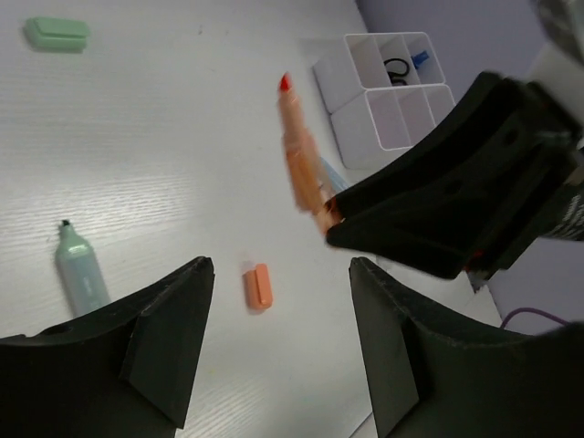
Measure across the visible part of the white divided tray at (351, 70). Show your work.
Real span ~ 19.5 cm
Edges: (317, 80), (433, 48)
Span in pixels = sqrt((433 - 317)**2 + (80 - 48)**2) = 120 px
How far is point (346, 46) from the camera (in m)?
0.514
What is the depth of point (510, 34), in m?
0.641
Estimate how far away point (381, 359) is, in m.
0.101
